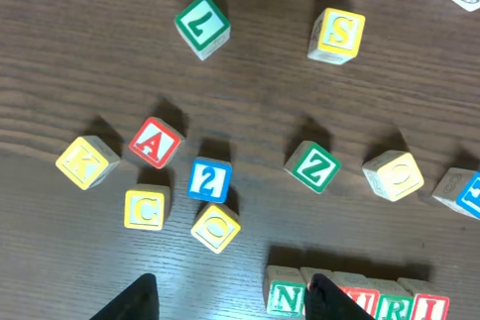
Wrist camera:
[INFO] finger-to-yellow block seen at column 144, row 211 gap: 16.7 cm
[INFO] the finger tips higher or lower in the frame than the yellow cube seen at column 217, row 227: lower
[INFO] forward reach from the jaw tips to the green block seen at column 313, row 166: 15.5 cm
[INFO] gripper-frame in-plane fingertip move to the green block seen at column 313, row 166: 6.5 cm right and 2.8 cm down
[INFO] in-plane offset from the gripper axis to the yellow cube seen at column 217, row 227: 0.9 cm left and 7.3 cm down
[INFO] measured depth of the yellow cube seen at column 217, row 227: 25.2 cm
